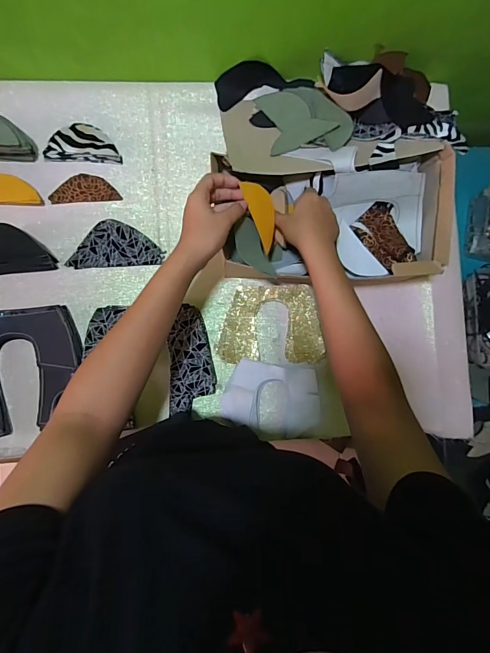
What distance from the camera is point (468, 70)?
620 mm

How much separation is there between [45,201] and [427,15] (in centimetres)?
62.0

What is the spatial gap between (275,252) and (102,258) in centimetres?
27.6

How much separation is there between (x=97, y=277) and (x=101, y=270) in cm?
1.3

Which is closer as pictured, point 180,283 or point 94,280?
point 180,283

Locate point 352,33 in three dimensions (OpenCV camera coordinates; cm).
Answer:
(15.9, -43.3, 53.0)

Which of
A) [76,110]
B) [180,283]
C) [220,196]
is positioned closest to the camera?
[180,283]

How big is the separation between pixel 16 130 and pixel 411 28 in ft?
1.972

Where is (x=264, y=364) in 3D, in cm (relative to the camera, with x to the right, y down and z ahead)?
(3.1, 6.0, 57.1)

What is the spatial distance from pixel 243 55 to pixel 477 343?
0.669 meters

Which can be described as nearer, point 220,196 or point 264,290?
point 220,196

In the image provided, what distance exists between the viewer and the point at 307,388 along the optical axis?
586 millimetres

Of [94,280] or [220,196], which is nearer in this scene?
[220,196]

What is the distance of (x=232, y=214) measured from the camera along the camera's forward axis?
0.426 m

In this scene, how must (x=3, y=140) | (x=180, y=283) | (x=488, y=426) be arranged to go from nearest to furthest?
1. (x=180, y=283)
2. (x=3, y=140)
3. (x=488, y=426)

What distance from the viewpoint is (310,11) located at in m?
0.475

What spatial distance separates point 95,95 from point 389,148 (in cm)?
48.3

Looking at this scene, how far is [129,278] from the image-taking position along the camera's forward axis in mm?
579

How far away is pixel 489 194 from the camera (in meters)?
0.718

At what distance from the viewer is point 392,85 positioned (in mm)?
543

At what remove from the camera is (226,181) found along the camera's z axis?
449 millimetres

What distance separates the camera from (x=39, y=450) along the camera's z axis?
299 millimetres

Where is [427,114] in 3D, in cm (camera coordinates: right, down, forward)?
(28.7, -33.3, 56.4)
